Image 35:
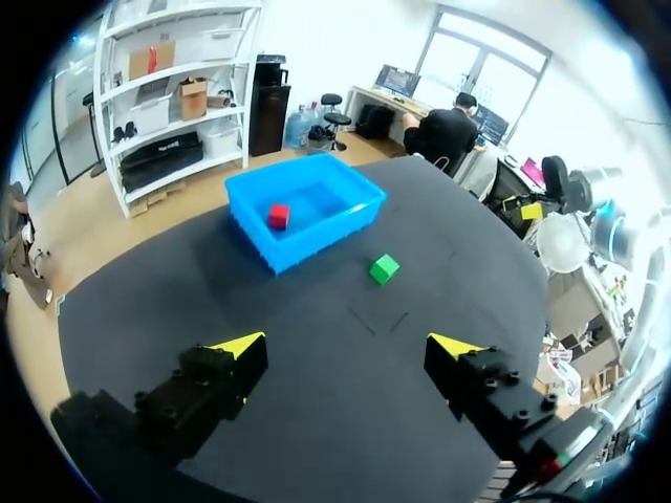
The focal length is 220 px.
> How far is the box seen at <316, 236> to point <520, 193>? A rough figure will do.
About 1446 mm
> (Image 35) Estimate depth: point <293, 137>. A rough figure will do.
About 1913 mm
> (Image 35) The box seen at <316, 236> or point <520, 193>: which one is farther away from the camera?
Point <520, 193>
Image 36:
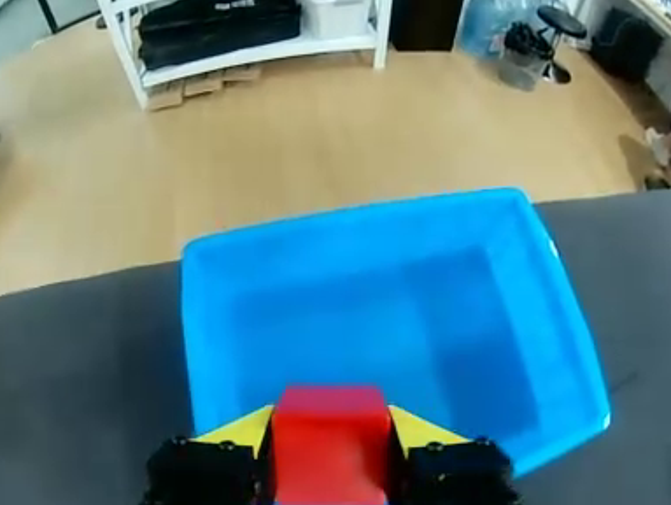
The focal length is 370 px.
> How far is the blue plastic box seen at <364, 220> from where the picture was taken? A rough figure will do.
About 215 mm
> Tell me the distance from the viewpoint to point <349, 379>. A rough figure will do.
About 234 mm
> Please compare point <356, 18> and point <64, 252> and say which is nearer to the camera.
Point <64, 252>
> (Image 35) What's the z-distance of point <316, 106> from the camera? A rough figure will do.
About 1960 mm
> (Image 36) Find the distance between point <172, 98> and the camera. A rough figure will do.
About 1407 mm
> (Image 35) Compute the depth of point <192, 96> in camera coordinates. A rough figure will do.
About 841 mm
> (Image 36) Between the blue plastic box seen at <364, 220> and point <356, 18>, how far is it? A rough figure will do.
About 1515 mm
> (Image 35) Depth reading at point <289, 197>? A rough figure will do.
About 406 mm
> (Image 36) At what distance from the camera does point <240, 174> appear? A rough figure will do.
About 1242 mm
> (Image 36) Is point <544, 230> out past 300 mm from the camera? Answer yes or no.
No
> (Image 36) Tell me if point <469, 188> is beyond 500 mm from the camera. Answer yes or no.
Yes
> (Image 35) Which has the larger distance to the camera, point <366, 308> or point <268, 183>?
Point <268, 183>
